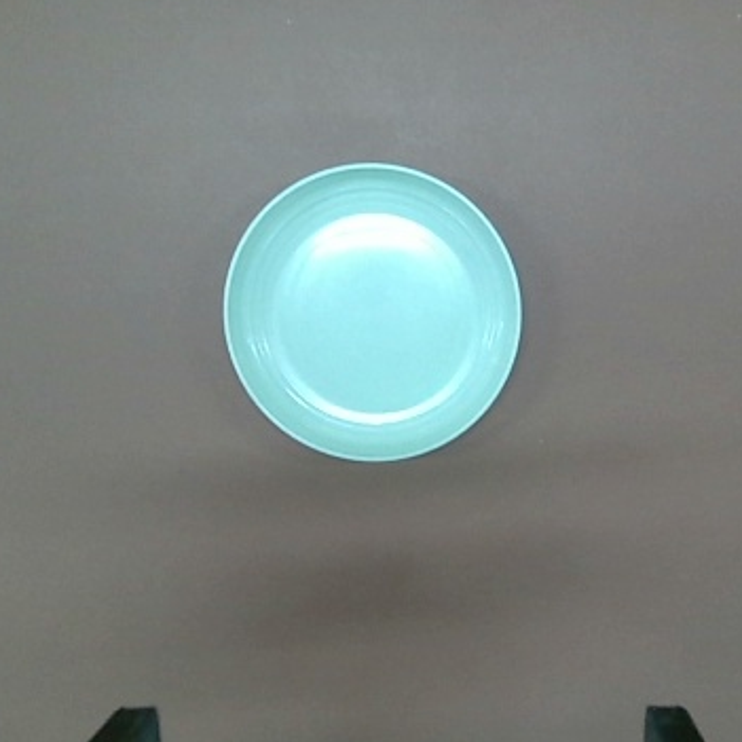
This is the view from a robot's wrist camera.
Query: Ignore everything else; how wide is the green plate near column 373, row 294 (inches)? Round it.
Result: 8
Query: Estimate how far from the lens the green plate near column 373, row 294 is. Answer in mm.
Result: 565
